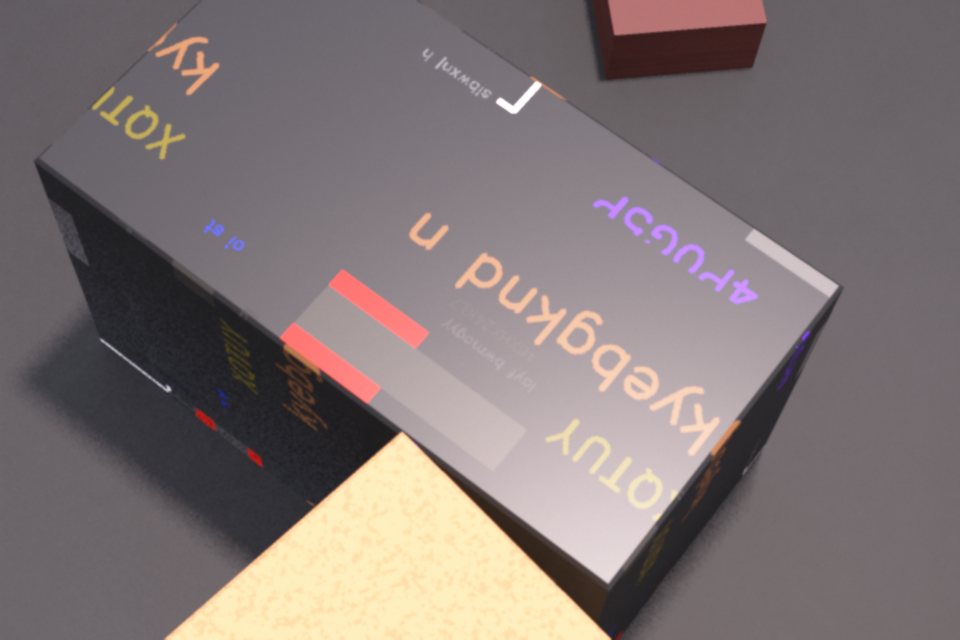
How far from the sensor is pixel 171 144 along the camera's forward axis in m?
0.321

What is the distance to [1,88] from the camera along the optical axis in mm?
418

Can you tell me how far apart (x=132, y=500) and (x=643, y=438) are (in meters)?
0.127

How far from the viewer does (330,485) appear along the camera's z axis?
35.5cm

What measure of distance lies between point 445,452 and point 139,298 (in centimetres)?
7.8

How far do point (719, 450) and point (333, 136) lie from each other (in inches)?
3.47

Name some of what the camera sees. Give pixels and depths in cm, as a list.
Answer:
- box [432,280]: 31.1 cm

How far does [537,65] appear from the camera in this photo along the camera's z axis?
0.426 m

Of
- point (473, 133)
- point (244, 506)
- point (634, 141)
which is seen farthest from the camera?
point (634, 141)

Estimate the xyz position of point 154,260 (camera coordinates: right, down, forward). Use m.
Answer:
(-0.057, -0.010, 0.317)

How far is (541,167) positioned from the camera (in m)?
0.322

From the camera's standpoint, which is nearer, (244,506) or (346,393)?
(346,393)

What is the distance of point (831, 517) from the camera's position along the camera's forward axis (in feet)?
1.251

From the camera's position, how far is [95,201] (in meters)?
0.316

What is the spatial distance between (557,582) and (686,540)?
6.3 centimetres

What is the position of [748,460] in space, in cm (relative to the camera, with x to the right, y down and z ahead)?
(5.5, 2.9, 37.0)

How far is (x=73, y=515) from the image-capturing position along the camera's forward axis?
37.5 centimetres

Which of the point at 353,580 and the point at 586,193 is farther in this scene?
the point at 586,193
